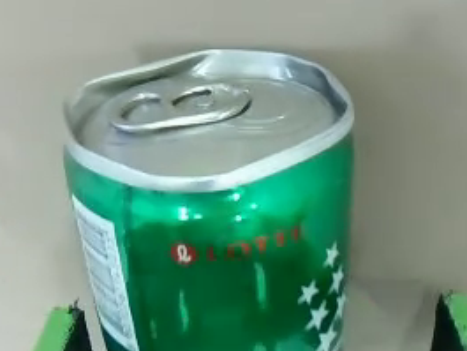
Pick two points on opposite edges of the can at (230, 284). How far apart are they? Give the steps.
Actual size ≈ 5.1 cm
Edge pixels: (90, 284), (344, 284)
Apparent size = 344 - 90 = 254 px
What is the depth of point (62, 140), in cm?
16.3
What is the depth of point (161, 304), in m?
0.115
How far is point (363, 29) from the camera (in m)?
0.130
